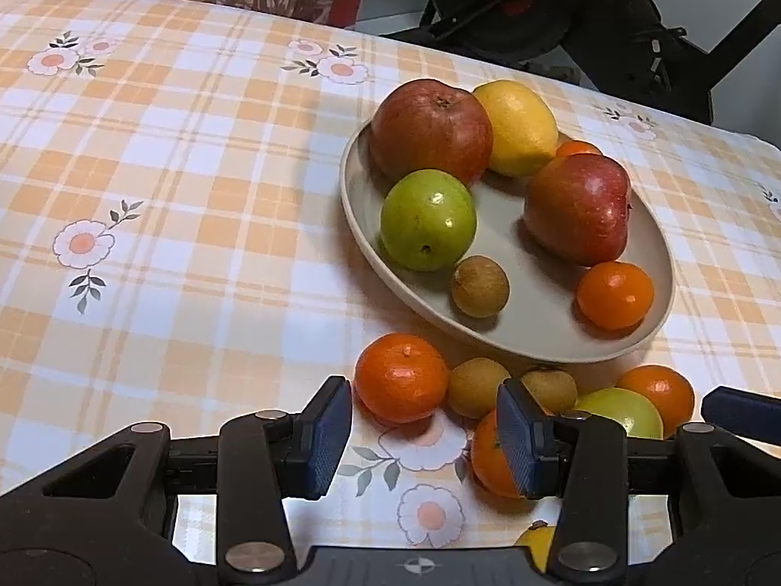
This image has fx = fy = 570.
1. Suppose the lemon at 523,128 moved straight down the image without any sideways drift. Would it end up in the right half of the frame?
Yes.
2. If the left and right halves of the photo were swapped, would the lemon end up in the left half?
Yes.
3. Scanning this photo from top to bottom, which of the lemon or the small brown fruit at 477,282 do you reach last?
The small brown fruit.
